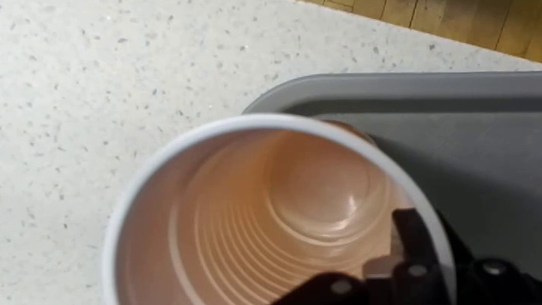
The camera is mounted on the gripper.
Can you tell how far the spot at pixel (308, 190) is from the camera in centimetres?
25.0 cm
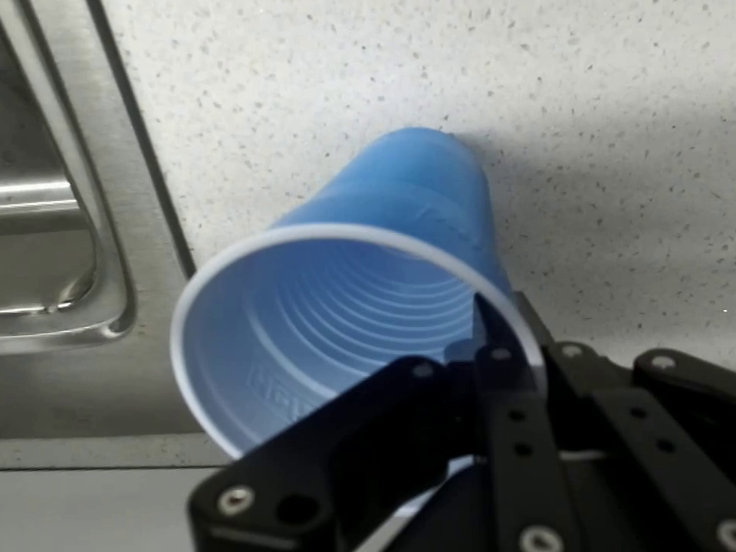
Can you tell how far the spot at pixel (530, 70) is from the camera in centimetres?
23.1 cm
